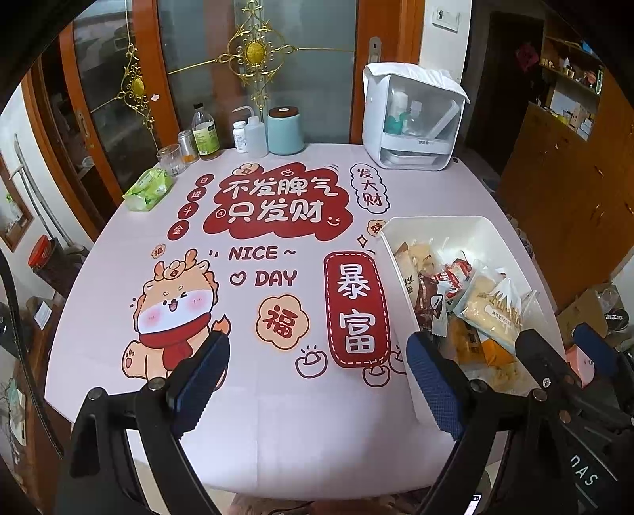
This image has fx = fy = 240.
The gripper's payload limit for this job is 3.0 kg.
**Question:** Under 40 cm from the camera, the white lidded organiser near (412, 126)? True or false?
**Answer:** False

**Question:** Guess how far the point at (493, 162) is from the lens.
**Answer:** Looks like 220.6 cm.

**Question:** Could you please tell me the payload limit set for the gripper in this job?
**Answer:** The limit is 3.0 kg.

**Question:** which of the bin near (390, 253) and the green tissue pack near (148, 188) does the camera see from farther away
**Answer:** The green tissue pack sits farther back.

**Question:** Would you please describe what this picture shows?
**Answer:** Two dark grippers reach over a table with a pale pink, cartoon-printed cover, which holds a white container of snack packets, a white organiser and several bottles and jars, with glass-paned wooden doors behind.

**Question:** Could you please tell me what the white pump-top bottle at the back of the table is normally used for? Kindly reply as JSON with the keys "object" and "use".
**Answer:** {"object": "white pump-top bottle", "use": "dispensing a liquid, such as soap or lotion, by pressing the pump"}

**Question:** What's the depth to the teal canister near (284, 131)?
**Answer:** It's about 61.3 cm away.

